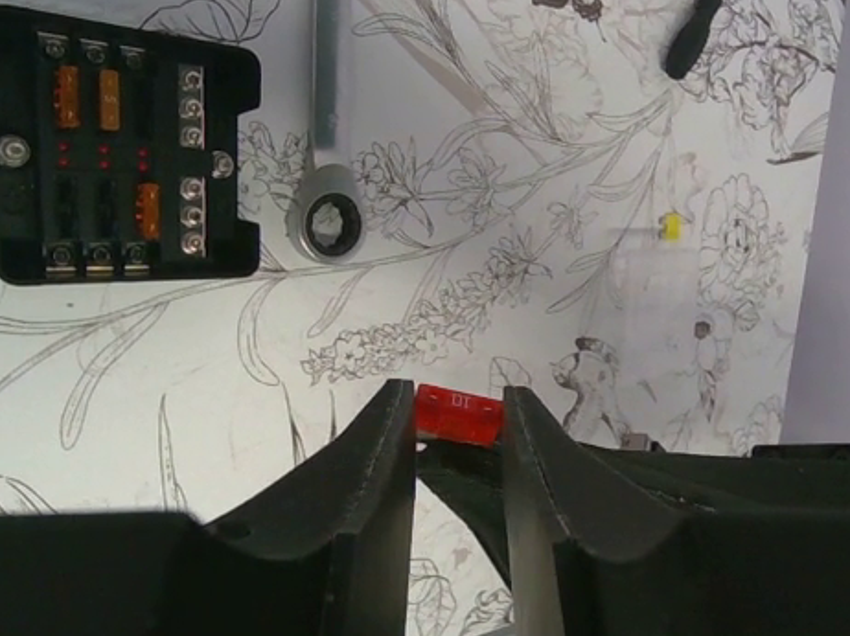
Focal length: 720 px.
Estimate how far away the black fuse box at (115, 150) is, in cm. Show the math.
True size ≈ 8.5 cm
Edges: (115, 26), (115, 280)
Apparent size = 280 - 26 = 254 px
Distance = focal length × true size / apparent size = 720 × 8.5 / 254 = 24.1 cm
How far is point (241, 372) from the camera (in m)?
0.315
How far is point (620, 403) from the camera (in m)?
0.504
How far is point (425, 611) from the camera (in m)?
0.408
